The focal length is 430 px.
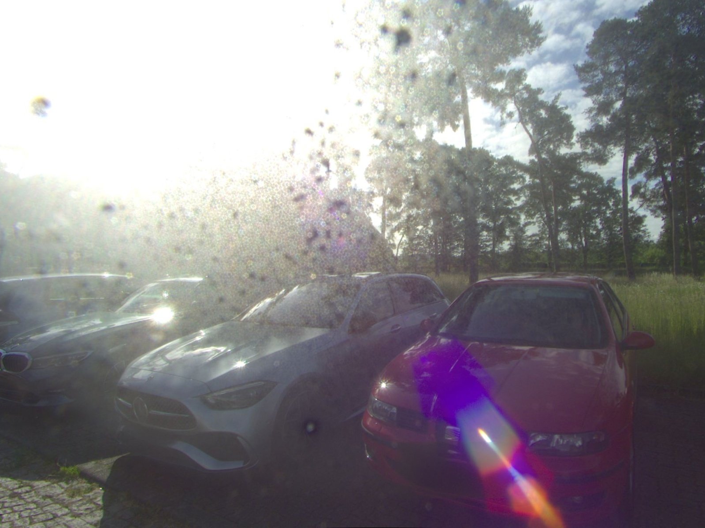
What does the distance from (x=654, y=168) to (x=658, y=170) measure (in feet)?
1.34

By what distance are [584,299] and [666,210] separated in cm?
5361

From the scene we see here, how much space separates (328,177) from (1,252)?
284 ft

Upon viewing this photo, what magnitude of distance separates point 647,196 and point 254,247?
41.7 metres

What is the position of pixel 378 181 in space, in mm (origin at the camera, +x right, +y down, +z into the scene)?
(785, -2351, 12764)

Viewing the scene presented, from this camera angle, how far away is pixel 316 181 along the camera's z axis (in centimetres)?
1119

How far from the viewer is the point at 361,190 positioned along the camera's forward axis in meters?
14.6

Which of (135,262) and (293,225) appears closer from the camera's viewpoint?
(293,225)

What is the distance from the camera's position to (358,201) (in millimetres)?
14712

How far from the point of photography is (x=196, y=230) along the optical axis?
117 feet

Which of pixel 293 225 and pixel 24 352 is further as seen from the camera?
pixel 293 225

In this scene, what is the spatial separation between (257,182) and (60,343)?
22468mm

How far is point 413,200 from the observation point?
5358 centimetres

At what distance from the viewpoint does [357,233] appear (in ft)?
52.0

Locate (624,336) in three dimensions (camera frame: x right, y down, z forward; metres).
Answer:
(2.28, 0.59, 3.51)

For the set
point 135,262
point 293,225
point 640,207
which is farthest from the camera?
point 135,262

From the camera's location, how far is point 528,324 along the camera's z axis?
435cm

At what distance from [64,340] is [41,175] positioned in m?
21.9

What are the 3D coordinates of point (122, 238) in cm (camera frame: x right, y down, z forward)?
(-2901, -308, 5629)

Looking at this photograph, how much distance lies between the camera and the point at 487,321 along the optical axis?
4609 millimetres

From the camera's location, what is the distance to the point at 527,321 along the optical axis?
432 cm

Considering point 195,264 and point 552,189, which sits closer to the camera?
point 552,189

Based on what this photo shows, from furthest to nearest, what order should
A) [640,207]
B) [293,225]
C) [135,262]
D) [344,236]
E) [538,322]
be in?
[135,262] → [640,207] → [344,236] → [293,225] → [538,322]
